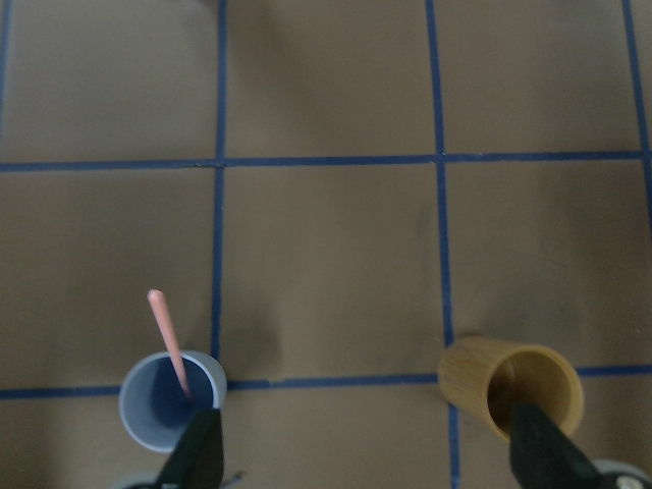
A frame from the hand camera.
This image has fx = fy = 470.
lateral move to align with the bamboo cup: right: 114 millimetres
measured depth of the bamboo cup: 377 millimetres
